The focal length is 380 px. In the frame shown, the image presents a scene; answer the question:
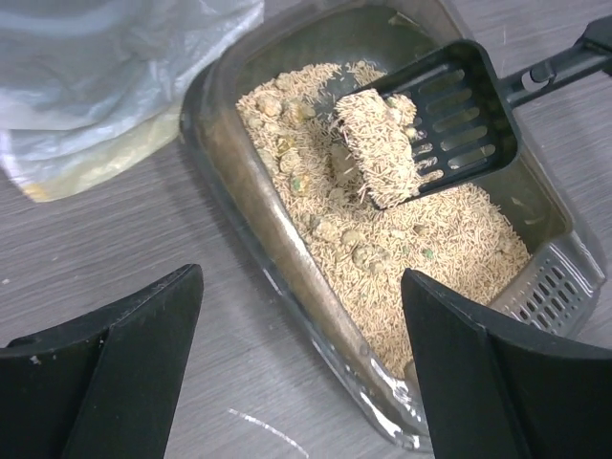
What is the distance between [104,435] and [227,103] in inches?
7.80

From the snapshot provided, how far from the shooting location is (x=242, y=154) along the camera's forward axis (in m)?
0.237

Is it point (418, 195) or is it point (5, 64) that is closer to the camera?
point (5, 64)

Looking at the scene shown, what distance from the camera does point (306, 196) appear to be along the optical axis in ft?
1.049

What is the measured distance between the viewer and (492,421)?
0.078 meters

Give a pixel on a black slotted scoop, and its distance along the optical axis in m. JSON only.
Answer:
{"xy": [459, 117], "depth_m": 0.277}

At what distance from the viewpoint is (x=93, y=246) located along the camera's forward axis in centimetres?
30.1

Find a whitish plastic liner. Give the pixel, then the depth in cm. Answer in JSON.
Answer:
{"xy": [115, 77], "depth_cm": 26.1}

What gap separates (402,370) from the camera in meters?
0.319

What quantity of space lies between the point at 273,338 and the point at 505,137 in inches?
9.42

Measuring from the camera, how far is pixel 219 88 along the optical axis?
23.1cm

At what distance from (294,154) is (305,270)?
12.1 cm

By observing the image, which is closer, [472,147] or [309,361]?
[472,147]

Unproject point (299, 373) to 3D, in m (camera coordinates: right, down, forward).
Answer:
(-0.006, 0.122, 0.321)

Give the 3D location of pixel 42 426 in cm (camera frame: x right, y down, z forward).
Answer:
(-4.4, 3.2, 6.2)

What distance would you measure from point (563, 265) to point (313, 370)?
0.755 ft

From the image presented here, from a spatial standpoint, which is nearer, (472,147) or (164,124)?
(472,147)

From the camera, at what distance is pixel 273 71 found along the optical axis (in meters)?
0.338

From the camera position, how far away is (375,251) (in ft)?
1.072
